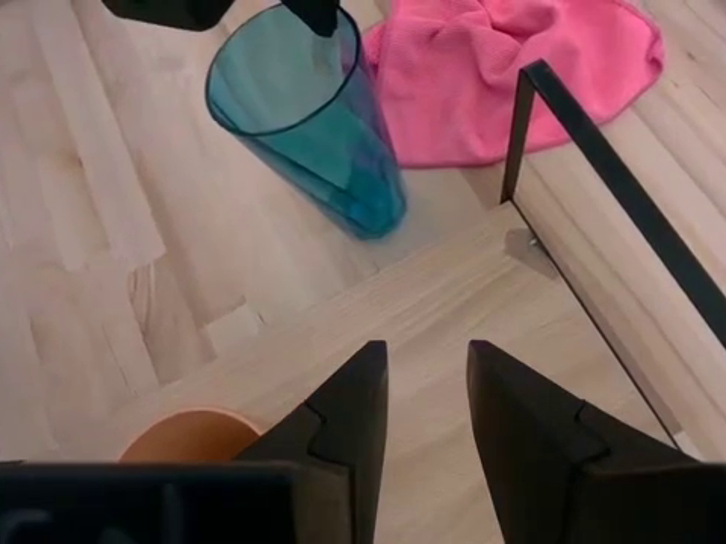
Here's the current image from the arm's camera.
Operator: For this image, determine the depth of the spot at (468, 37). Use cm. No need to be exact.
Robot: 40 cm.
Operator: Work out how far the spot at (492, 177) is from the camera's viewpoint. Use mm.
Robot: 395 mm.
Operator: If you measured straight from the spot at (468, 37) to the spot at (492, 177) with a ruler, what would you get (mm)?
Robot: 119 mm.
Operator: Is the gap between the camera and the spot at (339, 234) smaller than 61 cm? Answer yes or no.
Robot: Yes.
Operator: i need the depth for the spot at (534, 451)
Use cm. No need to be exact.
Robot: 7 cm.
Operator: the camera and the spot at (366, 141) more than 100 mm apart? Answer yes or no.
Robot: Yes.
